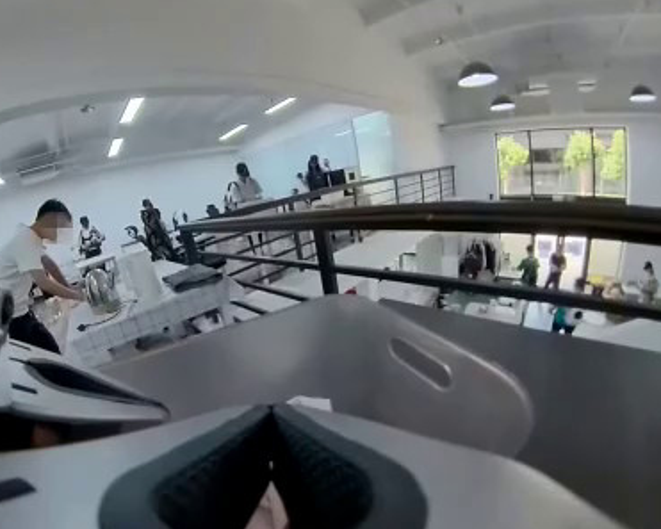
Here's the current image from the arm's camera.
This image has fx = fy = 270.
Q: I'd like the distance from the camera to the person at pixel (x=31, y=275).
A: 93.8 cm, roughly.
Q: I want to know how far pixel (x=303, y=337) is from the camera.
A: About 31.3 cm.
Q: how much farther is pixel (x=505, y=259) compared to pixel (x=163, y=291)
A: It's 582.1 cm deeper.
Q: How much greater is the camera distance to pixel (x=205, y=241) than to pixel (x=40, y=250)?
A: I'd say 126.8 cm.
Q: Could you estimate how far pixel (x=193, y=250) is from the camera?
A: Estimated at 191.8 cm.
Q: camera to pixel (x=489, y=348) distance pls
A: Pixel (x=489, y=348) sits about 59.9 cm away.
